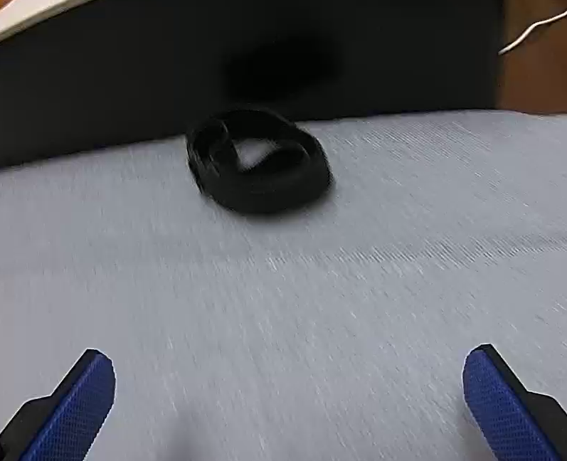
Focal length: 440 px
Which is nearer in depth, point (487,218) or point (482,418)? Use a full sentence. In this photo, of point (487,218) and point (482,418), the one closer to the camera is point (482,418).
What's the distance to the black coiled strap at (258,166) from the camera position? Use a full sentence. The picture puts the black coiled strap at (258,166) at a depth of 182 millimetres.
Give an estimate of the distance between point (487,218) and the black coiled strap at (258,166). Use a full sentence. Going straight from point (487,218) to the black coiled strap at (258,166) covers 97 millimetres.
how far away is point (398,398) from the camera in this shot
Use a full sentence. The camera is separated from point (398,398) by 132 millimetres.
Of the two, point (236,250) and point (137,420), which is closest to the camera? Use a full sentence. Between point (137,420) and point (236,250), the nearer to the camera turns out to be point (137,420).
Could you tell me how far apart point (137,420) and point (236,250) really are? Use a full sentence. A straight line from point (137,420) to point (236,250) would be 79 millimetres long.
